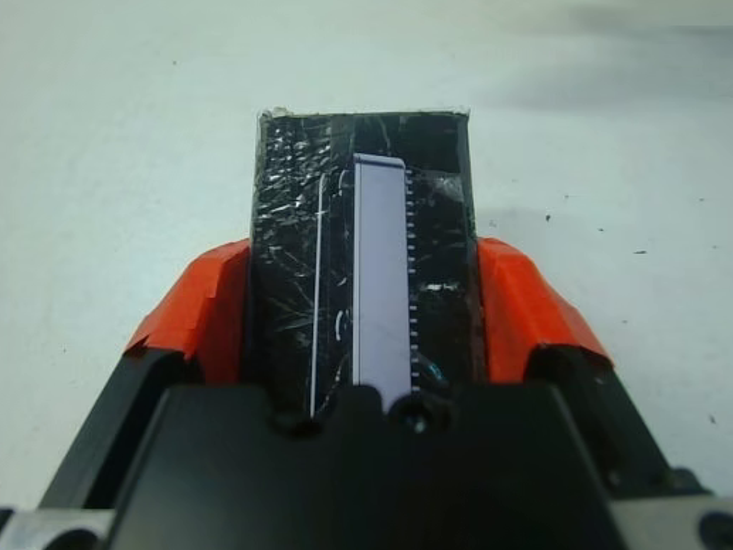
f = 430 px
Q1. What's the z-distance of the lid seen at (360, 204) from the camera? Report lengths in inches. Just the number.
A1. 4.5

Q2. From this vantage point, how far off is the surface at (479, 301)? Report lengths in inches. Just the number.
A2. 4.1

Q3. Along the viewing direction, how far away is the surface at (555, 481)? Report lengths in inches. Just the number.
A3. 1.9

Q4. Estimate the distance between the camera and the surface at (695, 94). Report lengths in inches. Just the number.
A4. 7.5

